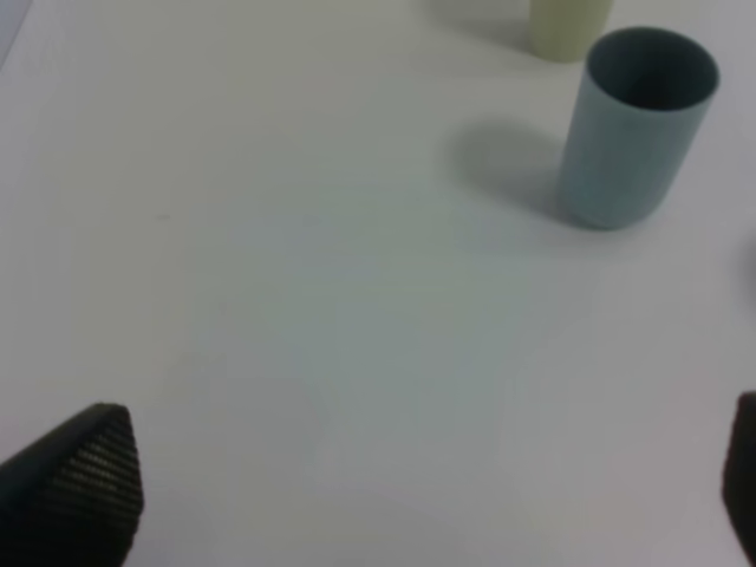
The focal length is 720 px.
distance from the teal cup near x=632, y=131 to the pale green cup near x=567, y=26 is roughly 16.9 cm
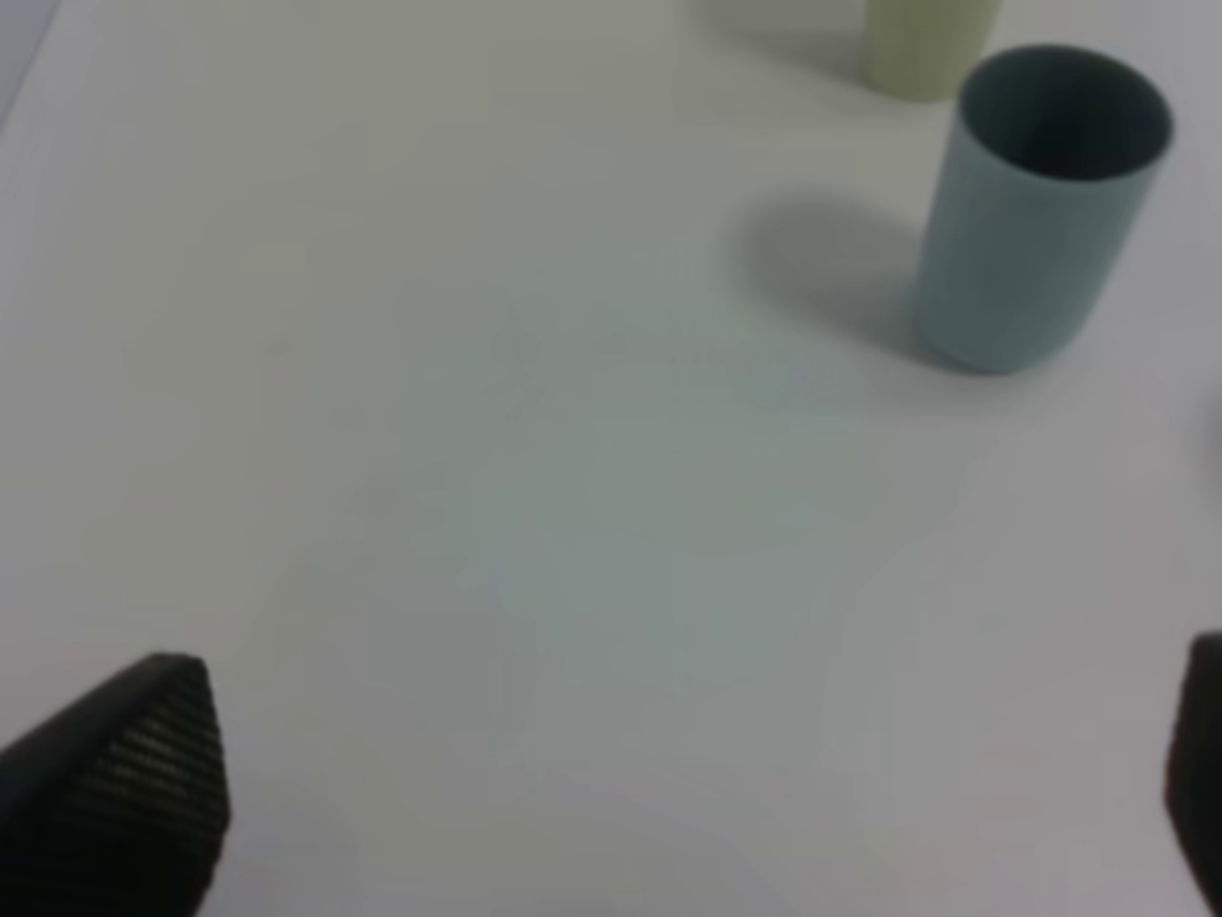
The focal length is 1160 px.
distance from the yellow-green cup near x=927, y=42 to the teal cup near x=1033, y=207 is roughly 17.0 cm
